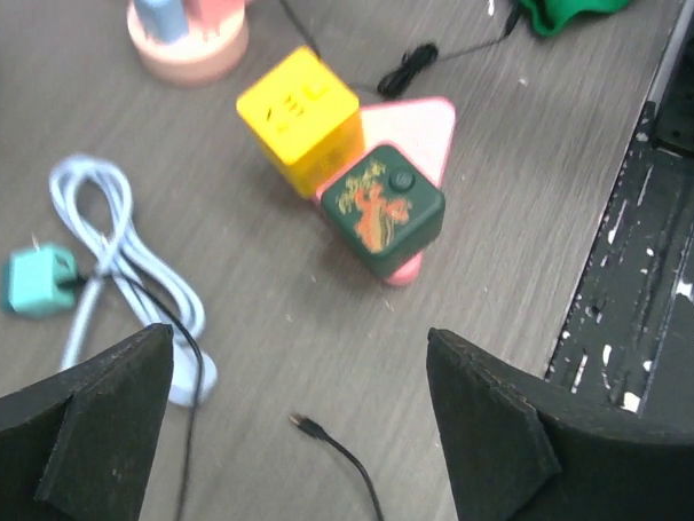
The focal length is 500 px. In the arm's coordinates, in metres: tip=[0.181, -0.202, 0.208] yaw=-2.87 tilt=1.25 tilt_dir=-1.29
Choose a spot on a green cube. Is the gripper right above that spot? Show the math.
Green cube: at (383, 203)
Going straight down, the gripper lands at: (313, 412)
Gap right in the picture: about 0.043 m
Gap up in the picture: about 0.105 m
Picture right, in the arm's axes = (cos(yaw), sin(yaw)) = (cos(-2.87), sin(-2.87)) = (-0.963, -0.268)
Picture up, in the arm's axes = (-sin(yaw), cos(yaw)) = (0.268, -0.963)
Move = gap right * picture right + gap up * picture up = 0.043 * (-0.963, -0.268) + 0.105 * (0.268, -0.963) = (-0.013, -0.113) m
New position = tip + move = (0.181, -0.202) + (-0.013, -0.113) = (0.168, -0.315) m
Distance to move = sqrt((-0.013)^2 + (-0.113)^2) = 0.114 m
Lined up (within 0.02 m)? 0.114 >= 0.02, so no
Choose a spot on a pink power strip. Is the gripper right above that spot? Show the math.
Pink power strip: at (412, 125)
Going straight down, the gripper lands at: (313, 412)
Gap right in the picture: about 0.074 m
Gap up in the picture: about 0.193 m
Picture right, in the arm's axes = (cos(yaw), sin(yaw)) = (cos(-2.87), sin(-2.87)) = (-0.963, -0.268)
Picture up, in the arm's axes = (-sin(yaw), cos(yaw)) = (0.268, -0.963)
Move = gap right * picture right + gap up * picture up = 0.074 * (-0.963, -0.268) + 0.193 * (0.268, -0.963) = (-0.020, -0.206) m
New position = tip + move = (0.181, -0.202) + (-0.020, -0.206) = (0.161, -0.408) m
Distance to move = sqrt((-0.020)^2 + (-0.206)^2) = 0.207 m
Lined up (within 0.02 m)? 0.207 >= 0.02, so no
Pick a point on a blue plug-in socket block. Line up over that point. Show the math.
Blue plug-in socket block: at (38, 268)
Going straight down, the gripper lands at: (313, 412)
Gap right in the picture: about -0.187 m
Gap up in the picture: about 0.093 m
Picture right, in the arm's axes = (cos(yaw), sin(yaw)) = (cos(-2.87), sin(-2.87)) = (-0.963, -0.268)
Picture up, in the arm's axes = (-sin(yaw), cos(yaw)) = (0.268, -0.963)
Move = gap right * picture right + gap up * picture up = -0.187 * (-0.963, -0.268) + 0.093 * (0.268, -0.963) = (0.205, -0.039) m
New position = tip + move = (0.181, -0.202) + (0.205, -0.039) = (0.386, -0.241) m
Distance to move = sqrt(0.205^2 + (-0.039)^2) = 0.209 m
Lined up to begin with (within 0.02 m)? 0.209 >= 0.02, so no
